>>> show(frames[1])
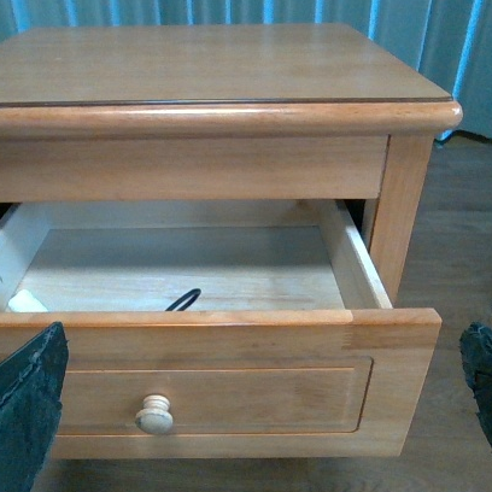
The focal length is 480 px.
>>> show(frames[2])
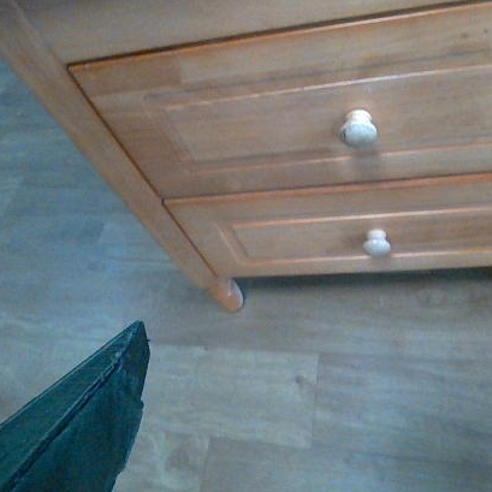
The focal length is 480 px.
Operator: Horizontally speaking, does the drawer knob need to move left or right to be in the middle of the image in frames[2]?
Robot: left
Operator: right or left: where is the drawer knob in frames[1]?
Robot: left
